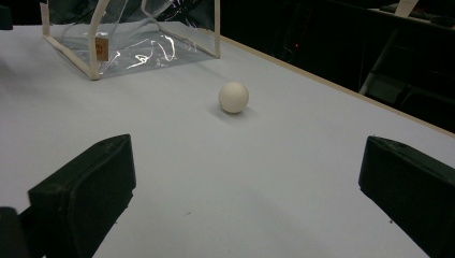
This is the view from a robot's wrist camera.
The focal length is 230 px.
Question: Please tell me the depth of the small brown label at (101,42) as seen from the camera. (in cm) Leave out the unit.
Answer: 32.7

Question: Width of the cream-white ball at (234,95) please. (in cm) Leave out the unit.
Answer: 3.7

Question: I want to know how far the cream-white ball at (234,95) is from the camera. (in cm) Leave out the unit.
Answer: 29.1

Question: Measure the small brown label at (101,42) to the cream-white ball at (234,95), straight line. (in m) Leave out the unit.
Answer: 0.206

